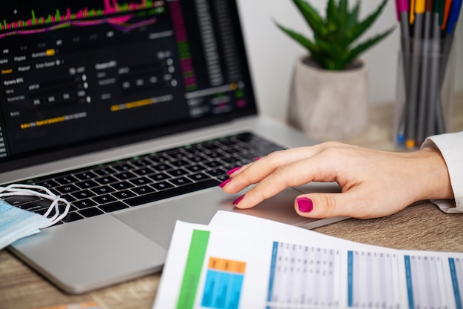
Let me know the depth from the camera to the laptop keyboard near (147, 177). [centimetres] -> 83.9 centimetres from the camera.
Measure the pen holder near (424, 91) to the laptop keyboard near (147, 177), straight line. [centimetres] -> 26.9 centimetres
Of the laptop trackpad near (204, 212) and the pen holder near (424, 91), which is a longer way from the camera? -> Looks like the pen holder.
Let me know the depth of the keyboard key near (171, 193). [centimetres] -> It's roughly 80.8 centimetres from the lens.
